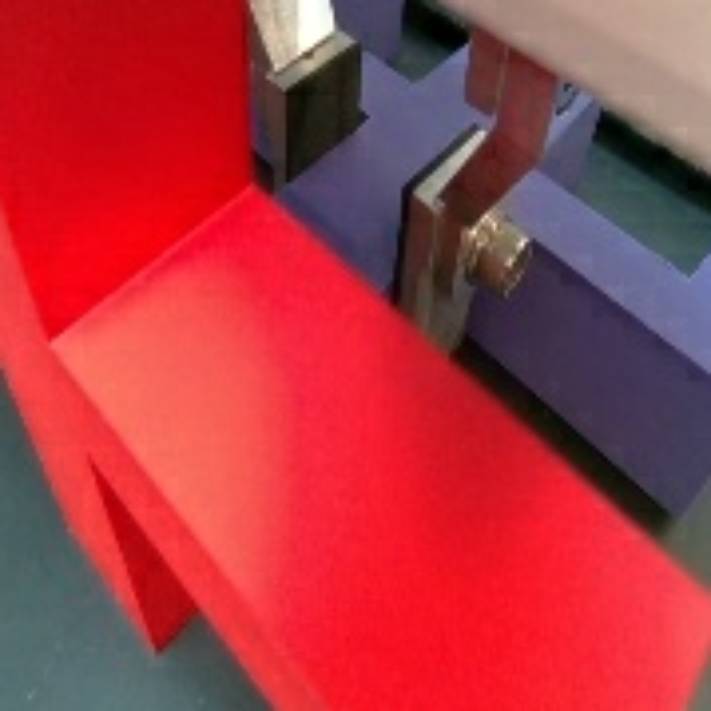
Depth estimate for the spot at (379, 172), please. In centimetres, please. 15.8
Relative to the spot at (287, 61), how far back does the spot at (426, 125) sit (centimetres)? 2.5
whats closer to the camera the spot at (677, 482) or the spot at (244, 339) spot at (244, 339)
Work out how far the spot at (331, 367) is from the camera's viewpoint. In centimetres, please. 6.7
Between the spot at (379, 172) and the spot at (244, 339), what's the distance (centimetres)? 9.8
